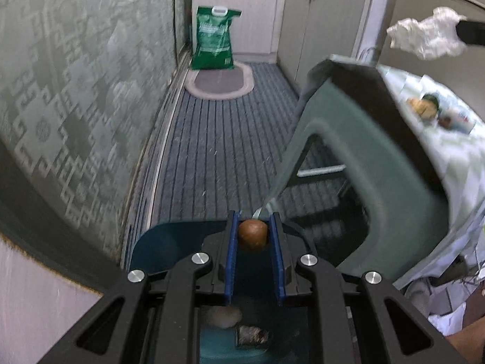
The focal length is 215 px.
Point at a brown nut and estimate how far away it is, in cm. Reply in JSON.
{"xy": [253, 234], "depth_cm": 11.0}
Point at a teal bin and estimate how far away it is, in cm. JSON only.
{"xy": [172, 246], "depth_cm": 26.6}
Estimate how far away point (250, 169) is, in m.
0.718
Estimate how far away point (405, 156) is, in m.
0.149
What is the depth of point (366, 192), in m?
0.195
